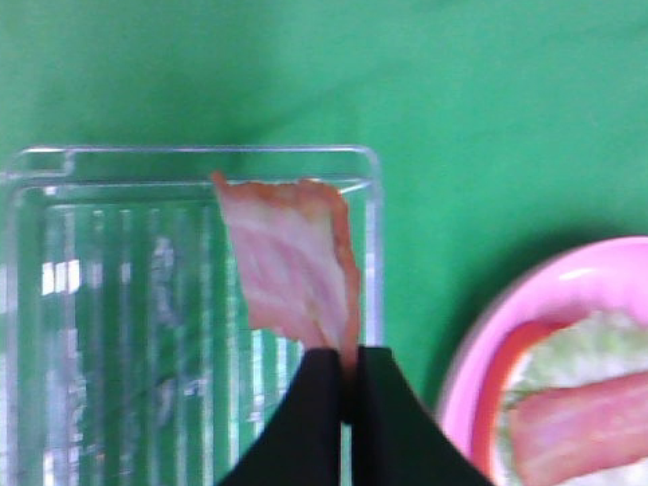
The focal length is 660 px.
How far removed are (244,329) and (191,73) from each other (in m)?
0.112

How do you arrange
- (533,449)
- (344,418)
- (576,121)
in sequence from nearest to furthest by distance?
(344,418)
(533,449)
(576,121)

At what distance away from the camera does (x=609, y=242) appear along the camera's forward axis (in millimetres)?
307

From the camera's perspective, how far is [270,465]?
0.266ft

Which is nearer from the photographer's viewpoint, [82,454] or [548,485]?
[82,454]

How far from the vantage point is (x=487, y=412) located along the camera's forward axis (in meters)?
0.316

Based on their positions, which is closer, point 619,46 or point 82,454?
point 82,454

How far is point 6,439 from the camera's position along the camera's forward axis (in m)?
0.265

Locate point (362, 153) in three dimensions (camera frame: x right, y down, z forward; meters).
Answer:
(0.018, -0.041, 0.303)

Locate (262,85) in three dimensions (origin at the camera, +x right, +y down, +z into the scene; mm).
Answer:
(-27, -69, 288)

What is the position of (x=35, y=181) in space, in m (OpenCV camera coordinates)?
(-0.097, -0.021, 0.228)

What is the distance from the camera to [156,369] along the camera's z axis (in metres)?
0.281

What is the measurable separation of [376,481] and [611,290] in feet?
0.957

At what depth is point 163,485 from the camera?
284 mm

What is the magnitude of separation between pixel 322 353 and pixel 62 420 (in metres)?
0.195

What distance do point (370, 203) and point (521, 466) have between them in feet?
0.461

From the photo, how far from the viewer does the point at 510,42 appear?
0.323m

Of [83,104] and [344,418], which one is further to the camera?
[83,104]

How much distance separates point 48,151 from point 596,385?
0.264m

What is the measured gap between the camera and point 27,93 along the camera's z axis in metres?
0.261

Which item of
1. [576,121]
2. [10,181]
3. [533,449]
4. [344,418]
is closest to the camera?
[344,418]

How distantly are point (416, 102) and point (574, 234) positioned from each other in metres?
0.111

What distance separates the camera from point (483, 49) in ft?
1.047
